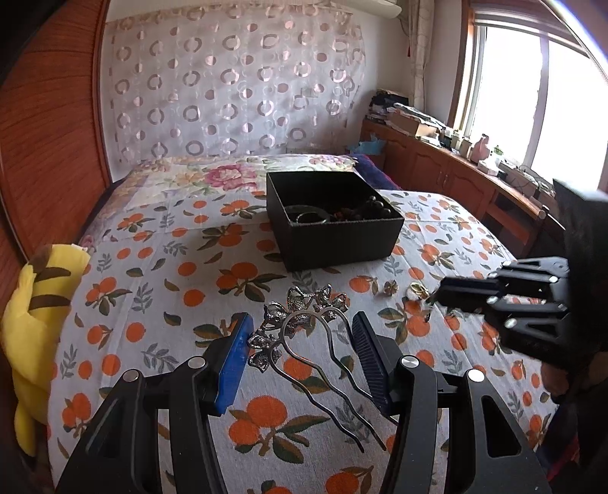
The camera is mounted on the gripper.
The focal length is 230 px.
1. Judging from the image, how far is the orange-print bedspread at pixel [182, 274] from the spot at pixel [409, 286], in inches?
Around 9.6 inches
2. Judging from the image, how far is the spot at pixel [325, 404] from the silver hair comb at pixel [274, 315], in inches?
Around 3.3 inches
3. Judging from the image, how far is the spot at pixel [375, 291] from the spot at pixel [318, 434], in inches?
Around 5.9 inches
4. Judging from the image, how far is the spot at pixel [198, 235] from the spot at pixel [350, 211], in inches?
Around 7.7 inches
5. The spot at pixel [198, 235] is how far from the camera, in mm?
Around 271 millimetres
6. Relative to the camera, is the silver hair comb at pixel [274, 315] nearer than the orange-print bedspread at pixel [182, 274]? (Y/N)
Y
